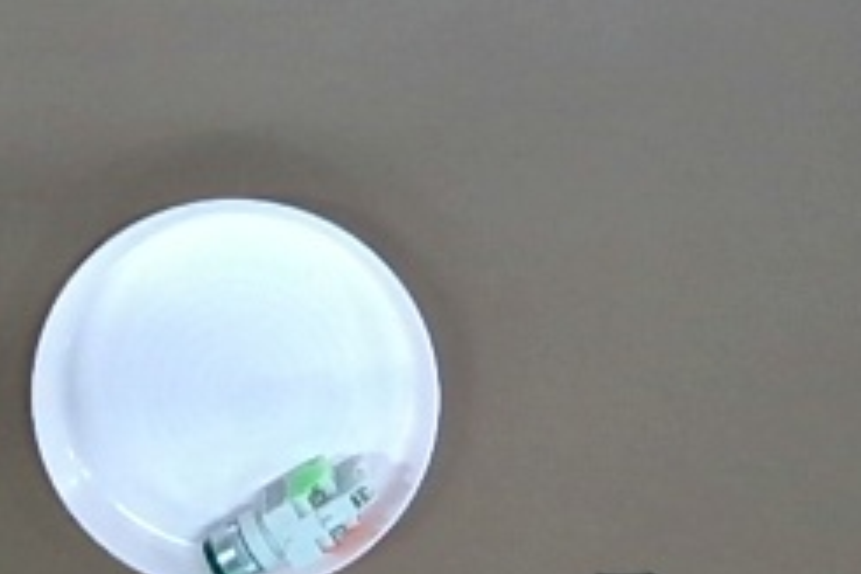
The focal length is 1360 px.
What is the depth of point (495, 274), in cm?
62.4
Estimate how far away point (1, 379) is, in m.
0.633
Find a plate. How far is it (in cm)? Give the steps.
Location: (232, 344)
Edges: (33, 397), (439, 397)
Size in pixels = 439 - 33 = 406 px
Physical size ≈ 18.5 cm
Distance = focal length × physical size / size in pixels = 1360 × 18.5 / 406 = 62.0 cm
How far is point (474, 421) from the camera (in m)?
0.630
